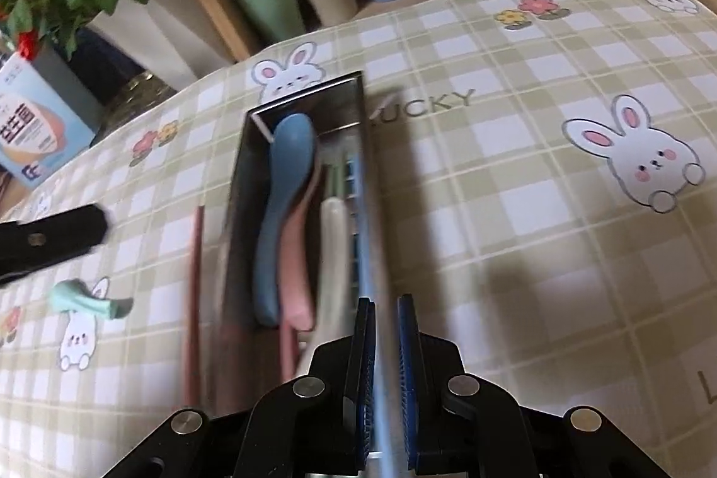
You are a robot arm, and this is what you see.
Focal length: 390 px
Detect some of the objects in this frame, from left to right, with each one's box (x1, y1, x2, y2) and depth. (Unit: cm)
mint green spoon: [49, 279, 129, 319], 27.7 cm
pink chopstick: [181, 206, 205, 407], 22.2 cm
blue spoon: [253, 114, 316, 327], 26.4 cm
pink spoon: [278, 160, 321, 382], 20.8 cm

